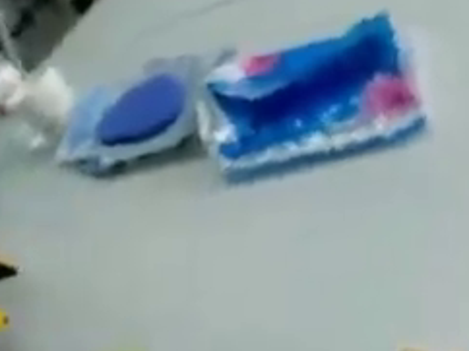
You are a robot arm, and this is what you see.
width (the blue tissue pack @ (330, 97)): 133 millimeters
